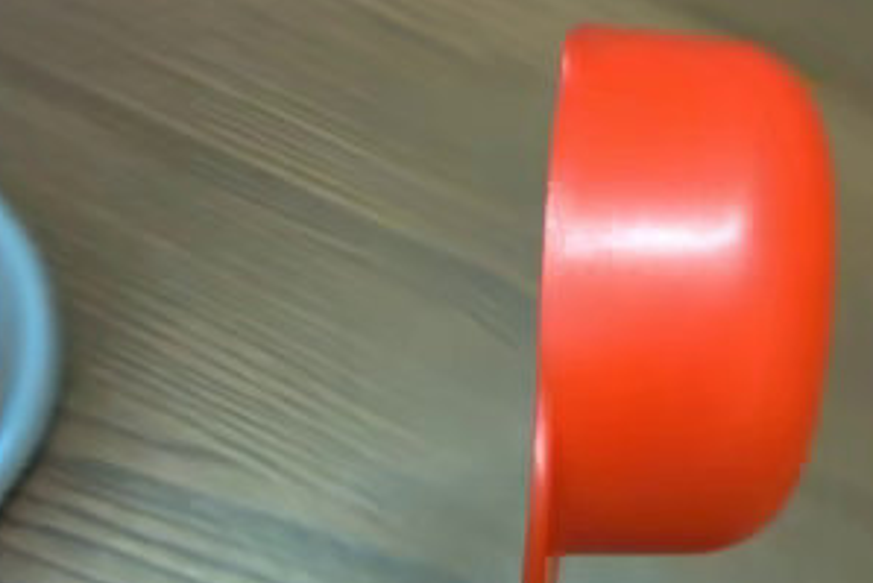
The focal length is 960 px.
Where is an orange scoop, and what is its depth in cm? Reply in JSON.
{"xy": [686, 270], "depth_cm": 9.1}
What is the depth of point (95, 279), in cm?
30.7
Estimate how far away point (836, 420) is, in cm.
34.4
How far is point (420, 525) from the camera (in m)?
0.301
